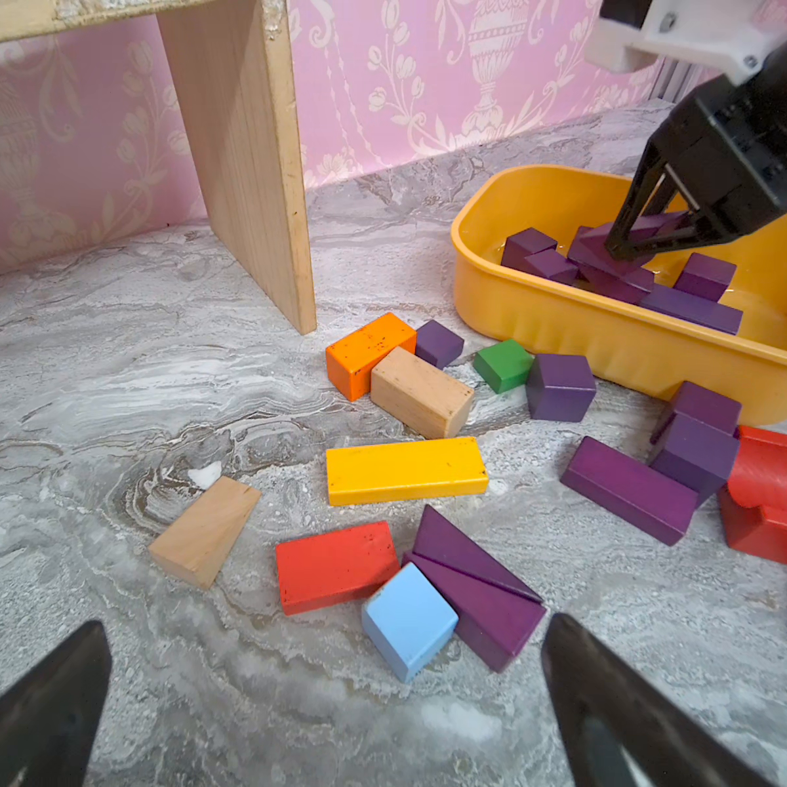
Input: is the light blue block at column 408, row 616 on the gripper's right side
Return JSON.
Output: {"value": true}
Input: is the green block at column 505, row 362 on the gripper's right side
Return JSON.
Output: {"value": true}
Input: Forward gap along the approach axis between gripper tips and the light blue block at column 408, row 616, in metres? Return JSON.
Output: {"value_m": 0.066}
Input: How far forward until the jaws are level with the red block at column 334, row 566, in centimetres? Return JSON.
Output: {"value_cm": 9.7}
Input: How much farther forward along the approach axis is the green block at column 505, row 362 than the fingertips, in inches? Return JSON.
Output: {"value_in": 8.5}
